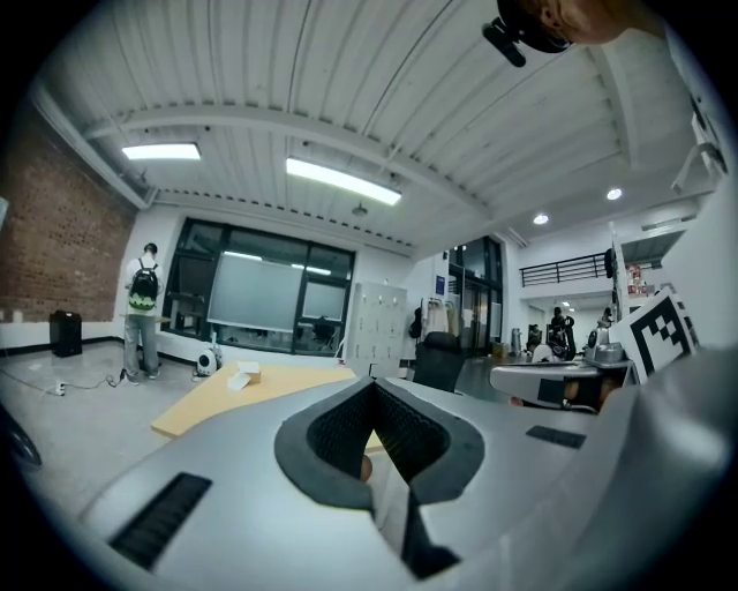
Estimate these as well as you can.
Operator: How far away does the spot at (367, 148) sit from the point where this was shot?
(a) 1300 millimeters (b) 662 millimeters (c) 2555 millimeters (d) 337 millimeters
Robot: (a) 1300 millimeters
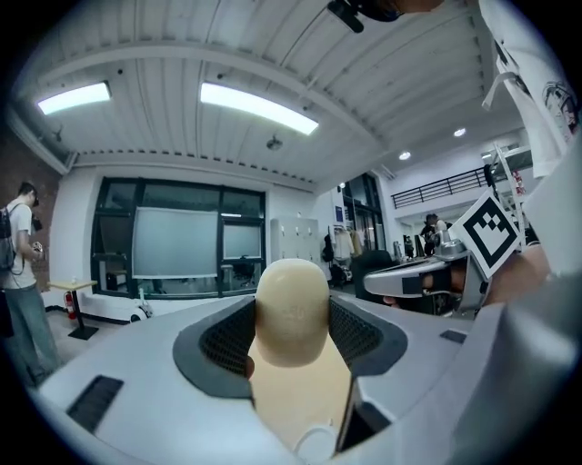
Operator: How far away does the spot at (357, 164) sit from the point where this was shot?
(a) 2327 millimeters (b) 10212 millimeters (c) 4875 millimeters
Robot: (a) 2327 millimeters
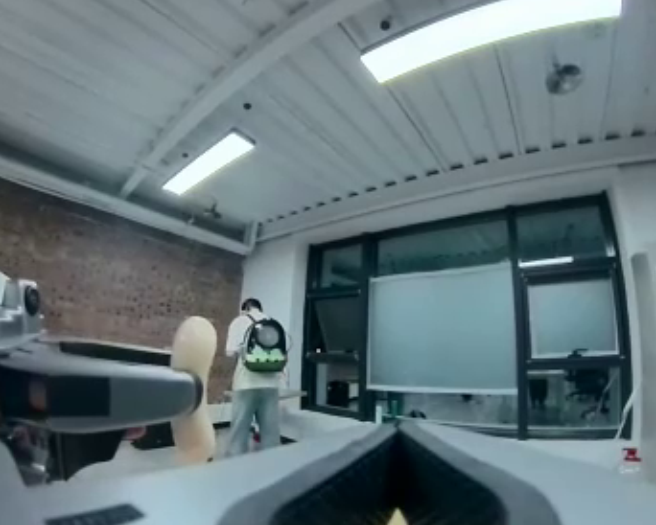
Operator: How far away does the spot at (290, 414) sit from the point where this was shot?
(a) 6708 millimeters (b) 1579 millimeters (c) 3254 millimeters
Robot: (c) 3254 millimeters
